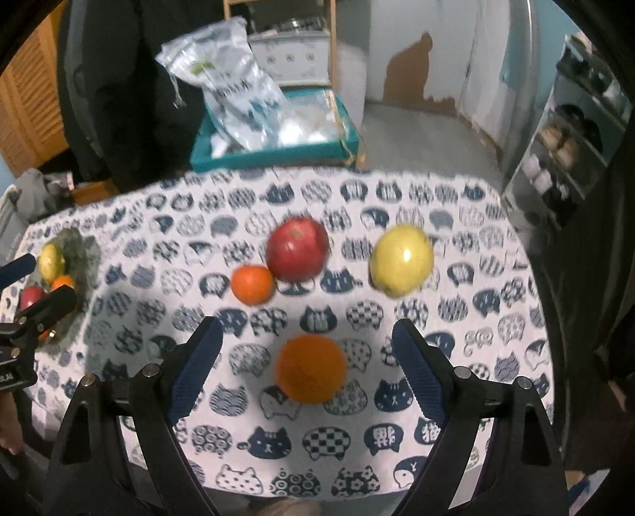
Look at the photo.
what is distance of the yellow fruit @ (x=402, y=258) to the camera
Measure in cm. 23.0cm
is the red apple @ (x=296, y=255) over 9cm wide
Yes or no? No
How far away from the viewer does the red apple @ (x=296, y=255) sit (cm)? 24.5cm
